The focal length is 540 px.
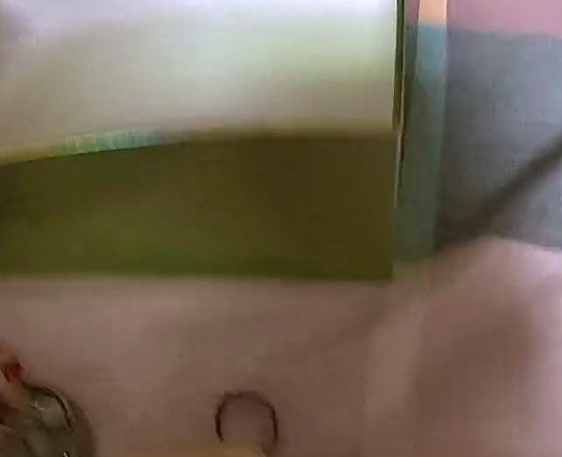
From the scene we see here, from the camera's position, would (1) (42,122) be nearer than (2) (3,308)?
No

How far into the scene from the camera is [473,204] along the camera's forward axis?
198mm

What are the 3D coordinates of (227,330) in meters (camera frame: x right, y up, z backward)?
(-0.018, -0.034, -0.180)

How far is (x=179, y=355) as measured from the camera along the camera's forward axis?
0.580ft

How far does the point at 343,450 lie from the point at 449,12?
0.790 feet

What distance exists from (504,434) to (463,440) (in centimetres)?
1.4

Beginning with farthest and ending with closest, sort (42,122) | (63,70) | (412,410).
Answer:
(63,70) > (42,122) > (412,410)

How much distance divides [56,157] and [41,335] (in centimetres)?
8.2

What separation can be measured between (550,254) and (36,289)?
199mm

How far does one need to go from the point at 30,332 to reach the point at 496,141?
204 mm

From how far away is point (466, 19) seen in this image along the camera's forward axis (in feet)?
0.893

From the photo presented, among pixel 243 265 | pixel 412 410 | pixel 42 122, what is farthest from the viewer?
pixel 42 122

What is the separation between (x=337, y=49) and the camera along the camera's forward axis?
0.264 m

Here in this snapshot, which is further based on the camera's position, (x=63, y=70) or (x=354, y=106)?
(x=63, y=70)

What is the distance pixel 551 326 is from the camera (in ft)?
0.538

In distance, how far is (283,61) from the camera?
263 millimetres

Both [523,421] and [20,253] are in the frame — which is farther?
[20,253]

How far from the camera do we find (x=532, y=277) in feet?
0.574

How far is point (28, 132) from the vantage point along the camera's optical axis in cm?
26.6

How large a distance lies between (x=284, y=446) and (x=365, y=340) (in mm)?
43

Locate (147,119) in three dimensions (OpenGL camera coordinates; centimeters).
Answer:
(-6.3, 5.4, -25.2)

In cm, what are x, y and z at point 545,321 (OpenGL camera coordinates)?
(9.0, -2.8, -16.6)

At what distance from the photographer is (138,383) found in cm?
17.3
